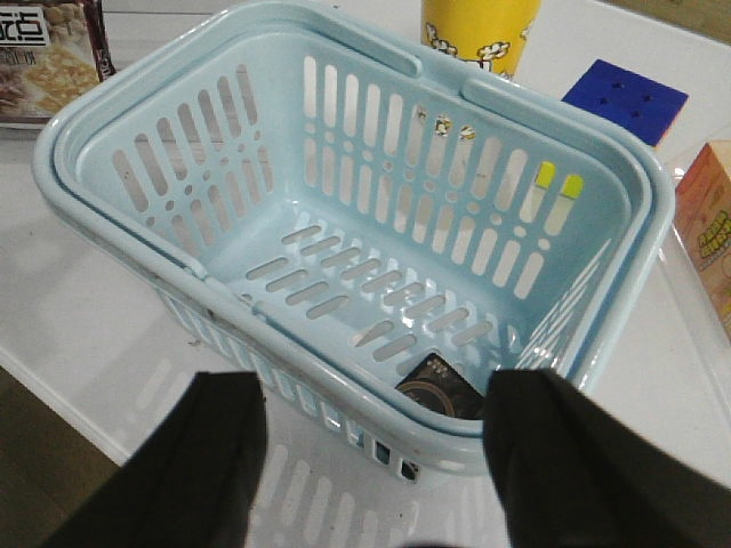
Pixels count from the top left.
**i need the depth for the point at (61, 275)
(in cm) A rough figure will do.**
48 cm.

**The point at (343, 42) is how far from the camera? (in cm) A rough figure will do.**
It's roughly 40 cm from the lens.

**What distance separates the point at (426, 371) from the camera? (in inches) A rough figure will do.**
It's 16 in away.

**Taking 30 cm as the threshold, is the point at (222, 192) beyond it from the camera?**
Yep

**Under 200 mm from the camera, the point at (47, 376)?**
Nope

